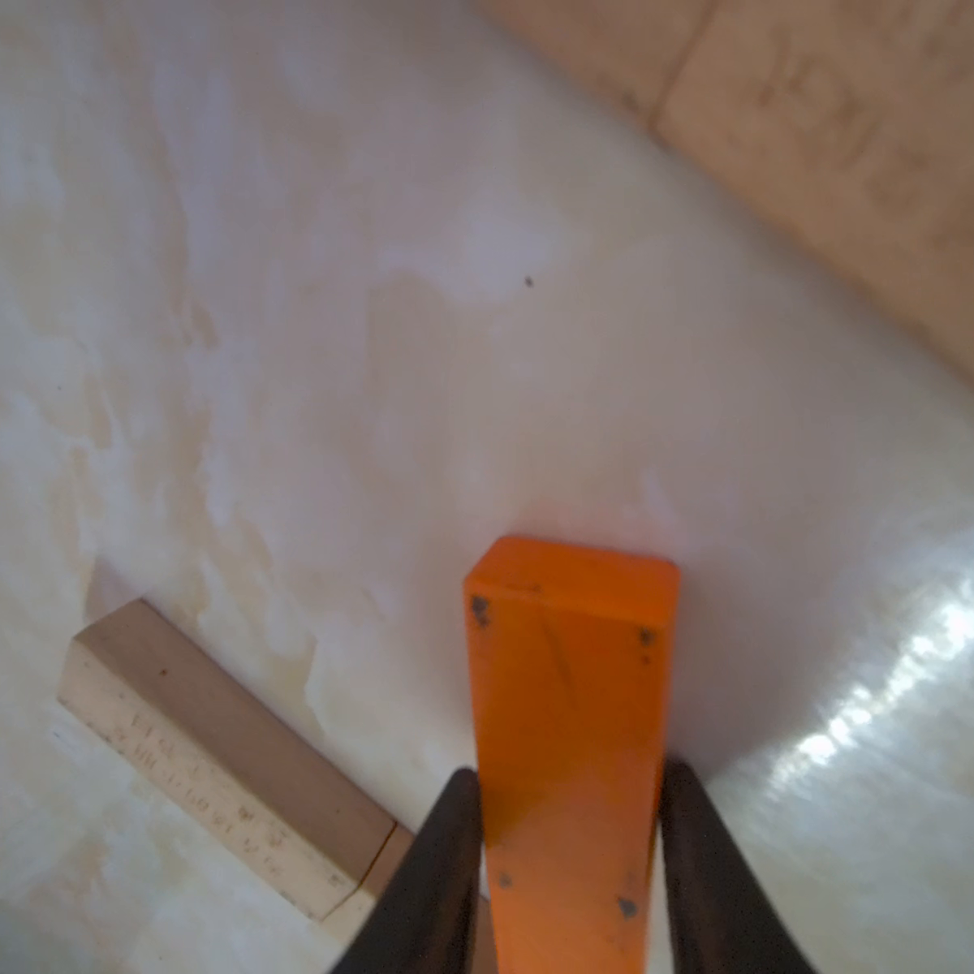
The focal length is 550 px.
**Quick one: the orange block at pixel (567, 610) or the wooden block at pixel (145, 687), which is farther out from the camera?
(a) the orange block
(b) the wooden block**
b

**Measure the wooden block at pixel (145, 687) for me, longest side.
(a) 9.8 inches
(b) 4.4 inches
(c) 2.9 inches
(d) 6.5 inches**
c

**Could you work out the distance between the wooden block at pixel (145, 687) and the orange block at pixel (567, 610)?
(a) 3.9 inches
(b) 1.8 inches**
a

